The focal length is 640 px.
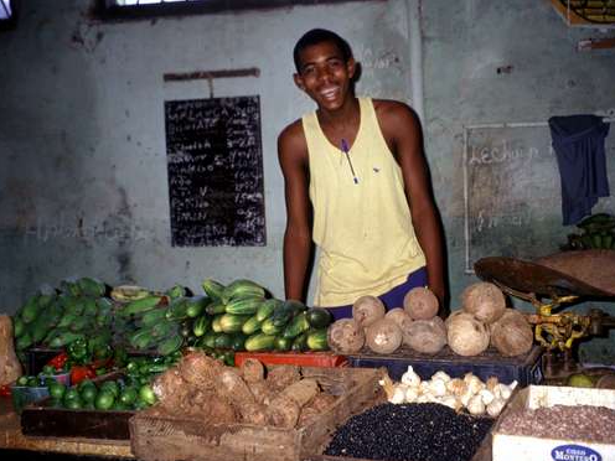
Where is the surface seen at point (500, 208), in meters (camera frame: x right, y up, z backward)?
(1.78, 0.20, -5.92)

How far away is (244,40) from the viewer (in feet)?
20.8

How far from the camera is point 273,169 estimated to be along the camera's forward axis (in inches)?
250

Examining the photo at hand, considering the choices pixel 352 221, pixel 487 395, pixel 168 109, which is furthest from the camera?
pixel 168 109

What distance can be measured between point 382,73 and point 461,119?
0.86 metres

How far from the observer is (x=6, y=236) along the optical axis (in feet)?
23.6

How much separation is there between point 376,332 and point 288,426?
0.82 meters

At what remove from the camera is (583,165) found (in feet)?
18.3

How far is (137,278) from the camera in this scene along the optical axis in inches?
269

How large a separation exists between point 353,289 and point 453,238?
2270 millimetres

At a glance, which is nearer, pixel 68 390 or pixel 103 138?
pixel 68 390

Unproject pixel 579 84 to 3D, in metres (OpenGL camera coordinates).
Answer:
(2.42, 1.29, -5.68)

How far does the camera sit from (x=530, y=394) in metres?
2.60

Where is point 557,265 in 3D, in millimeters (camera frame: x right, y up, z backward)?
(1280, -181, -3287)

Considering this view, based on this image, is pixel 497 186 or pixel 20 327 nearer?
pixel 20 327

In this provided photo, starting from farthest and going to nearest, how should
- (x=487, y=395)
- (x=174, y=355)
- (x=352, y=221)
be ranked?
(x=352, y=221) > (x=174, y=355) > (x=487, y=395)

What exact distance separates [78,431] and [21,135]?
17.3 feet

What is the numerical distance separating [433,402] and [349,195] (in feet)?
5.61

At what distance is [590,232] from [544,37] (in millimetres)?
1774

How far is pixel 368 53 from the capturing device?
238 inches

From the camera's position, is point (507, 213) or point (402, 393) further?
point (507, 213)

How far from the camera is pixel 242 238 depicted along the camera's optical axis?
6.49m

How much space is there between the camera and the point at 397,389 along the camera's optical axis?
2795 millimetres
